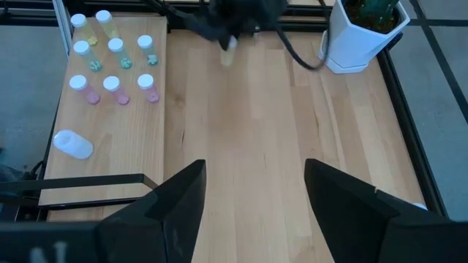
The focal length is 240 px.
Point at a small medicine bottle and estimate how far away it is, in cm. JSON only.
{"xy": [111, 83], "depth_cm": 39.8}
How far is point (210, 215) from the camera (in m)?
0.43
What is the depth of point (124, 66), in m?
0.48
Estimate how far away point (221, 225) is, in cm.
42.7
